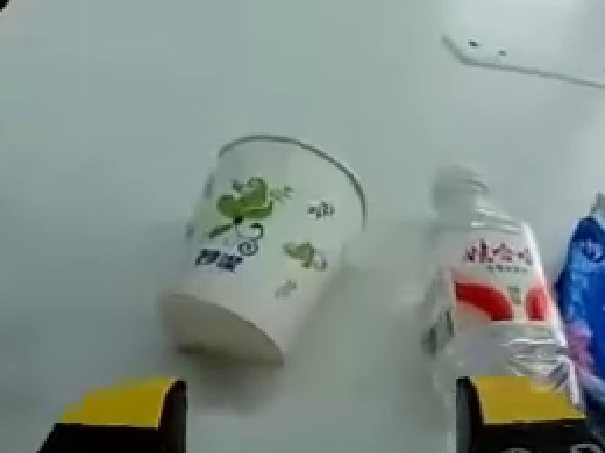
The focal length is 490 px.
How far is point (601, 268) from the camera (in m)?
0.254
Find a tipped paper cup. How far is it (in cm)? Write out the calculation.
Pixel: (261, 247)
Opposite edges: (191, 223), (328, 280)
Size in pixels = sqrt((328 - 191)**2 + (280 - 223)**2) = 148 px
Real size ~ 5.6 cm
Depth = focal length * real size / size in pixels = 490 * 5.6 / 148 = 18.5 cm
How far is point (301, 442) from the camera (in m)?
0.174
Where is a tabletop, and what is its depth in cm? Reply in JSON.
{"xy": [329, 33], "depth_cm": 43.8}
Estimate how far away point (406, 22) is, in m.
0.502
